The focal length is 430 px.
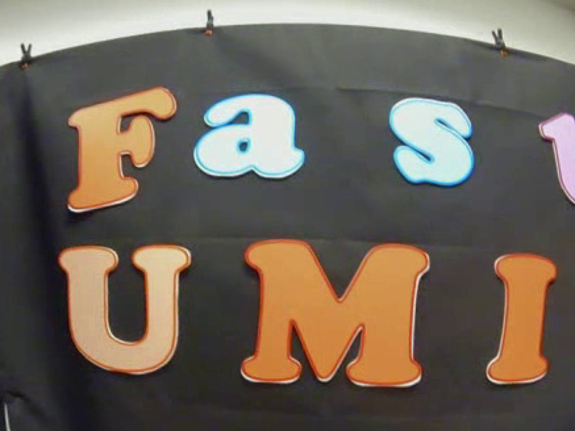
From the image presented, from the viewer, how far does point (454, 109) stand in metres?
0.945

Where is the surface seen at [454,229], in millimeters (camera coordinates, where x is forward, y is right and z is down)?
(858, 359, 18)

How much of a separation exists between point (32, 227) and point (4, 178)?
0.194m

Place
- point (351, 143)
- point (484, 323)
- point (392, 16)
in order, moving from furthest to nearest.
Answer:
point (392, 16) > point (351, 143) > point (484, 323)

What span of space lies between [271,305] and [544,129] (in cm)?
85.7

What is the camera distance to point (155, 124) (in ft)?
3.183

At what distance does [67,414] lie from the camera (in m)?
0.853

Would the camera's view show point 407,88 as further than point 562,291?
Yes

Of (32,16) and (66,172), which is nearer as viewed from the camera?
(66,172)

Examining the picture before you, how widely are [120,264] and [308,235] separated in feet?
1.373

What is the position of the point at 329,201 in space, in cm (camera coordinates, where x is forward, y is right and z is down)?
(88.6, 8.9, -3.5)

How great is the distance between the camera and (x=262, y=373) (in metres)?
0.786

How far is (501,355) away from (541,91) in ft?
2.599

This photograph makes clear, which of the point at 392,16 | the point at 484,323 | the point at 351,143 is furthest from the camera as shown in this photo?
the point at 392,16

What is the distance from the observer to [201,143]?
0.944 m

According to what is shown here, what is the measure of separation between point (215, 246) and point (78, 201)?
1.212 feet

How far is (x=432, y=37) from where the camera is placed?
102.1 centimetres

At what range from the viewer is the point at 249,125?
0.950m

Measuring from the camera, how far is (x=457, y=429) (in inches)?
28.93

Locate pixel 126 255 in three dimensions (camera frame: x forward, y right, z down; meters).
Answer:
(0.881, -0.354, 0.093)

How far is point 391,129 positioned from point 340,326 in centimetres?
50.9

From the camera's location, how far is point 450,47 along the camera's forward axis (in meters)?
1.009
